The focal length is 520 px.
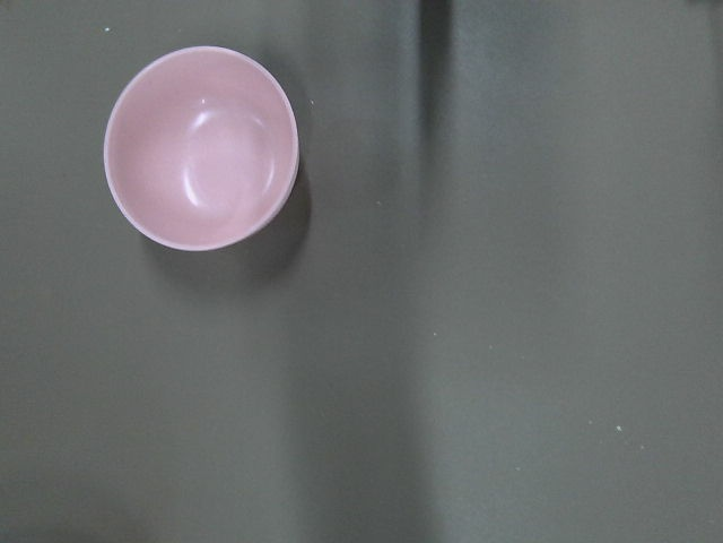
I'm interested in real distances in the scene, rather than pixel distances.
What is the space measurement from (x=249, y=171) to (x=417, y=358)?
0.613 ft

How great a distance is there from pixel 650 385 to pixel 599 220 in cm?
11.6

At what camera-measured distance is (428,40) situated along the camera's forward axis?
15.07 inches

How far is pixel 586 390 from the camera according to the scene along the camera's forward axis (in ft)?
1.168

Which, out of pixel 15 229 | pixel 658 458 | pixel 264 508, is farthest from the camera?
pixel 15 229

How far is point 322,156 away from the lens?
39.1cm

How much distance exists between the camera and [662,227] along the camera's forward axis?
13.94 inches

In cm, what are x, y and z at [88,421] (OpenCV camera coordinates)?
(-21.3, 11.8, 40.5)

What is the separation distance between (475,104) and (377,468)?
0.886ft

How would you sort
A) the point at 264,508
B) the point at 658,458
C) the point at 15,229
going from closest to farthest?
the point at 658,458 → the point at 264,508 → the point at 15,229

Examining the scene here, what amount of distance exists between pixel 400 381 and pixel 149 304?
201mm

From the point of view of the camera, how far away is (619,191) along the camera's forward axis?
359 millimetres

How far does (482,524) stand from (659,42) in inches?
13.97

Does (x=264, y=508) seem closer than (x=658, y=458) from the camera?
No

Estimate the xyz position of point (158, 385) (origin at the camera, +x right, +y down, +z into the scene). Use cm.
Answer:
(-15.6, 8.8, 39.9)

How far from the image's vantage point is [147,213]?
365 millimetres

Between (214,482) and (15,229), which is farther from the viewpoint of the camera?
(15,229)

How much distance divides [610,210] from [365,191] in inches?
6.74

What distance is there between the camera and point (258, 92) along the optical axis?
0.367m

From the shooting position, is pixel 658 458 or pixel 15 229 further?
pixel 15 229

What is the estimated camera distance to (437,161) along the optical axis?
1.239 ft

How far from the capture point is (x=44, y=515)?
407 mm

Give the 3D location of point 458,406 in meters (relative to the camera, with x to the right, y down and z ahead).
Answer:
(0.067, 0.096, 0.367)
